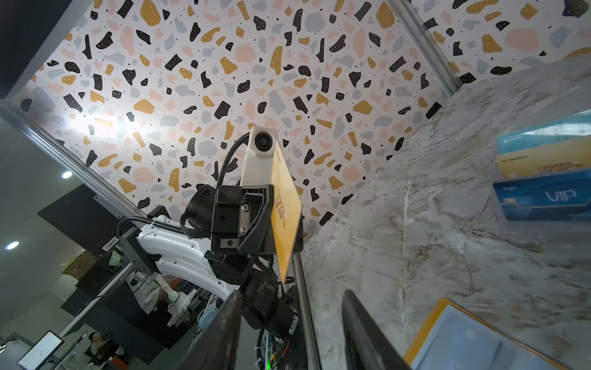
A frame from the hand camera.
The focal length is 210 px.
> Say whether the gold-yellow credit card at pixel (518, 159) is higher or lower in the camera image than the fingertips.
Higher.
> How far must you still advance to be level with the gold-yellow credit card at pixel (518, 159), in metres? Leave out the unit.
0.191
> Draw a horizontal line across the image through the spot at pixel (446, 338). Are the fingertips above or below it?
Above.
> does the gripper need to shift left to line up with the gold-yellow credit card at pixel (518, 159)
No.
